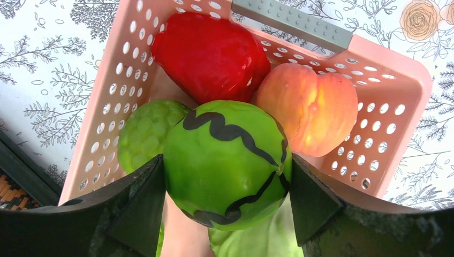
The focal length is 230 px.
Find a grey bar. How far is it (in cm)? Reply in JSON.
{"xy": [292, 21], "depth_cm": 14.5}
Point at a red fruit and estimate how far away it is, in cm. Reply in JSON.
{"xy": [211, 53], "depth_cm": 15.9}
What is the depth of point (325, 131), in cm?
16.6
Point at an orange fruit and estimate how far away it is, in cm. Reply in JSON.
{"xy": [308, 107], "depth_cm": 16.0}
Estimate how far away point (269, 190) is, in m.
0.109
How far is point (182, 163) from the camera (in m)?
0.111
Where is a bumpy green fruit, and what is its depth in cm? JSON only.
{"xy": [142, 134], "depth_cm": 16.2}
